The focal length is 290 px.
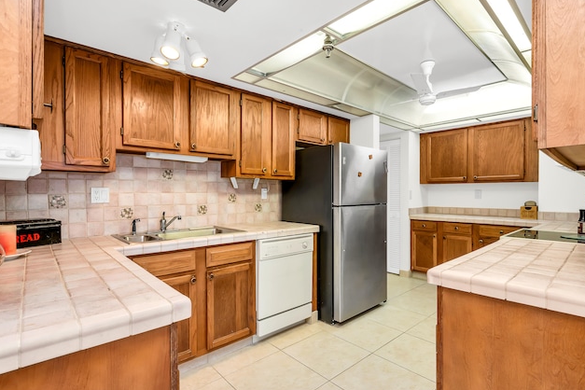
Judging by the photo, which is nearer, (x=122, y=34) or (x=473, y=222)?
(x=122, y=34)

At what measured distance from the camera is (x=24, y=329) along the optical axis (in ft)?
2.18

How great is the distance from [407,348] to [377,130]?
223 cm

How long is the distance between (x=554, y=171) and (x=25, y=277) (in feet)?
14.1

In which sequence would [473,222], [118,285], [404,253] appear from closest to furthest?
1. [118,285]
2. [473,222]
3. [404,253]

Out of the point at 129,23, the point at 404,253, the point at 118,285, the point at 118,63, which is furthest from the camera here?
the point at 404,253

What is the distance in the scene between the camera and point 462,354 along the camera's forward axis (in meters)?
1.12

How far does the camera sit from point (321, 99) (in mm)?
2770

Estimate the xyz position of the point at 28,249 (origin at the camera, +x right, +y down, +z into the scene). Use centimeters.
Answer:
(-138, 29, 153)

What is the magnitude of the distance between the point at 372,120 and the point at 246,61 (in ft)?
5.75

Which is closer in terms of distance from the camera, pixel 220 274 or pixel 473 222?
pixel 220 274

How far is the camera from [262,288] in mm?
2344

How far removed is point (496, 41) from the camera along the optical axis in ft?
6.49

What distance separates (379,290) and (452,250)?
135cm

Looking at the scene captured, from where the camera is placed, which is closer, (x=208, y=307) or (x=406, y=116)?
(x=208, y=307)

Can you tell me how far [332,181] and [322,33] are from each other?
1.23 meters

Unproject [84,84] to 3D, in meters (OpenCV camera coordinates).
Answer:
(-1.32, -0.70, 1.86)

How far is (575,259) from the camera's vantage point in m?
1.34

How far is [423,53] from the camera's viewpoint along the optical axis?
222 cm

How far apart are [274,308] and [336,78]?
6.69 ft

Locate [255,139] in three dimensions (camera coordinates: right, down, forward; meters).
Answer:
(-0.34, -0.51, 2.69)

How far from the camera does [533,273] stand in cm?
111

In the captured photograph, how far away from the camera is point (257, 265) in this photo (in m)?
2.35
